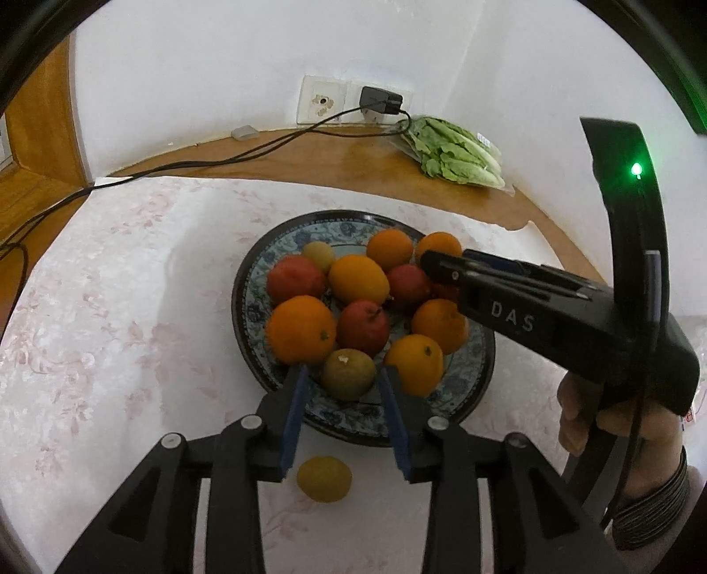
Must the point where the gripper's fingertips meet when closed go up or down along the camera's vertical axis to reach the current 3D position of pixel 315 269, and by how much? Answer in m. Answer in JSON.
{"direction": "up", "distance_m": 0.053}

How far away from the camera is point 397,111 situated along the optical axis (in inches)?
14.77

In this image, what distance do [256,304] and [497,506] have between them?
0.490 feet

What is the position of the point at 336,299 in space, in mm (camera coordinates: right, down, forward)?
(-3, -1, 165)

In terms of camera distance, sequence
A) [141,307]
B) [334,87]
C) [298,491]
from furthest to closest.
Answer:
[334,87], [141,307], [298,491]

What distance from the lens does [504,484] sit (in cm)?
5.2

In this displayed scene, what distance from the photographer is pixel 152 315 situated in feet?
0.463

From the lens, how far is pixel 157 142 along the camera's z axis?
0.252 m

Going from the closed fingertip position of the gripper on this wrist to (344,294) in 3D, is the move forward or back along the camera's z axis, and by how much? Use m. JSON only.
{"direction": "forward", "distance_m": 0.027}

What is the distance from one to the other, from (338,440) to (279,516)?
0.171 ft

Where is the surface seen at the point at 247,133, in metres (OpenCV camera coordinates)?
(-0.137, -0.244, 0.321)

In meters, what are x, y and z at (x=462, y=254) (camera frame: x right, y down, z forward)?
(0.092, -0.036, 0.190)

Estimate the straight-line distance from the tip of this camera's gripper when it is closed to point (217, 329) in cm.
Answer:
7.8

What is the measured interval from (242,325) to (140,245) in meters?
0.127

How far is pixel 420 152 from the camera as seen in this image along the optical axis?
1.186 ft

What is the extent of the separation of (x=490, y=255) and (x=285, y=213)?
174mm

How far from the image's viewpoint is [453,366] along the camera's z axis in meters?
0.163

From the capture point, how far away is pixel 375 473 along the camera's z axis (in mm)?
121

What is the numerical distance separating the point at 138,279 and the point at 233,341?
0.294 feet

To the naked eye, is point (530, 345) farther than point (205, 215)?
No

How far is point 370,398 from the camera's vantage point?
0.140 m

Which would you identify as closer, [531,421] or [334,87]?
[531,421]

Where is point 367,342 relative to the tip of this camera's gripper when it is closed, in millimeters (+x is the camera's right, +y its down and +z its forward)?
(13, -14, 6)

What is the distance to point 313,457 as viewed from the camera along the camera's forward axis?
4.33 inches

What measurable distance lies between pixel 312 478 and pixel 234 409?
0.054m

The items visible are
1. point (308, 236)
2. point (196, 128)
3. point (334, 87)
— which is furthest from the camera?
point (334, 87)

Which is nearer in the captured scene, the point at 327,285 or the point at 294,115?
the point at 327,285
